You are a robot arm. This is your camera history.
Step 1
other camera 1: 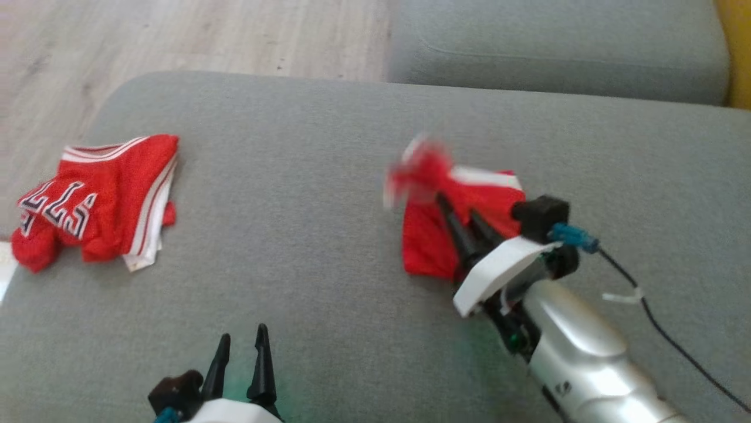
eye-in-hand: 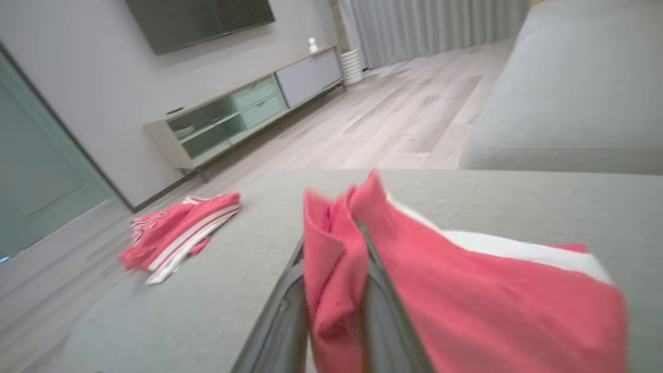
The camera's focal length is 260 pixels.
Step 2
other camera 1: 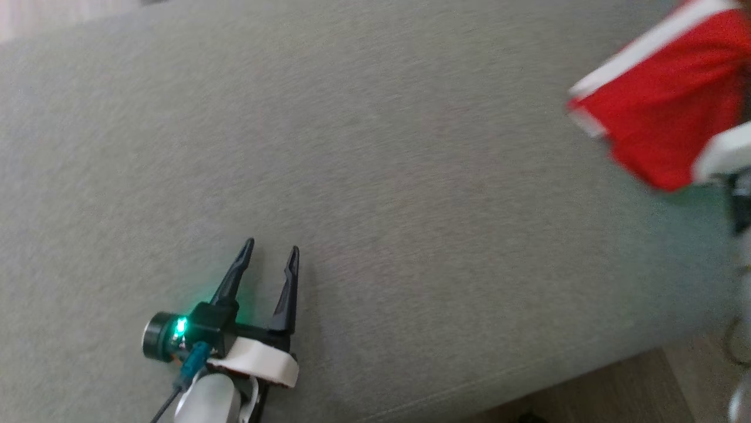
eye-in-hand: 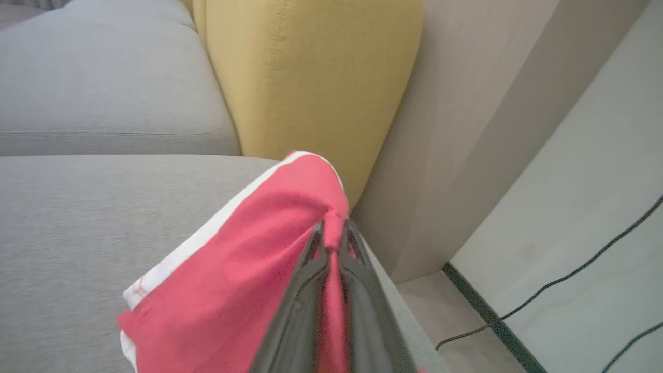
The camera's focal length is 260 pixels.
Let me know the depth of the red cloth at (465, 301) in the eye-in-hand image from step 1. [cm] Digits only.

13

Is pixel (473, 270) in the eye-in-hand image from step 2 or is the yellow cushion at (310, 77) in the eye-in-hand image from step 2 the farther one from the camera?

pixel (473, 270) in the eye-in-hand image from step 2

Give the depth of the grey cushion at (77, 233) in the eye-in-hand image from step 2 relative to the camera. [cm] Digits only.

20

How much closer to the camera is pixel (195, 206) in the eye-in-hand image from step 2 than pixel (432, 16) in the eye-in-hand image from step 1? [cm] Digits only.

268

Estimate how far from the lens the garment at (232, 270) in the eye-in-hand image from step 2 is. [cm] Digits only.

11

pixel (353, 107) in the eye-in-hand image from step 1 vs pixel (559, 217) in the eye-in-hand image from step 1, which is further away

pixel (353, 107) in the eye-in-hand image from step 1

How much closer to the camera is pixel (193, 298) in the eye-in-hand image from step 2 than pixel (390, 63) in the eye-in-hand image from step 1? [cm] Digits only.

340

